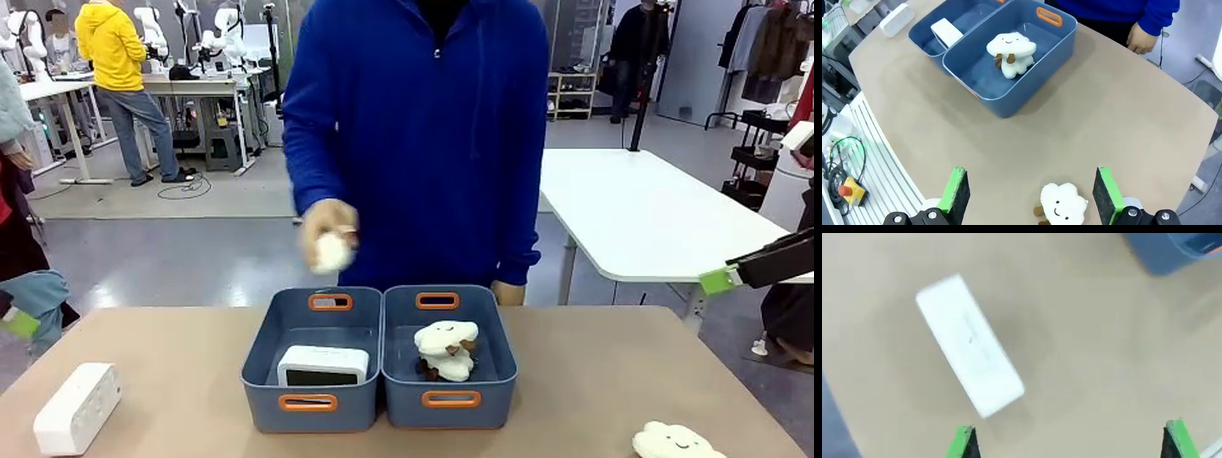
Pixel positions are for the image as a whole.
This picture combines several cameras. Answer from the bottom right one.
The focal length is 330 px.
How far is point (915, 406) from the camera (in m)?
0.332
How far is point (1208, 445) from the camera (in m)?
0.417
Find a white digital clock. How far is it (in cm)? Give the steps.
Position in the image: (970, 345)
Edge pixels: (947, 358), (992, 331)
Span in the image = √((992 - 947)² + (358 - 331)²) = 52 px
Physical span ≈ 4.8 cm
Distance from the camera = focal length × physical span / span in the image = 330 × 4.8 / 52 = 30.5 cm
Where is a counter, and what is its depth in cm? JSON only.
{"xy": [1081, 357], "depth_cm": 38.7}
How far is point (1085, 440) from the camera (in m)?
0.374
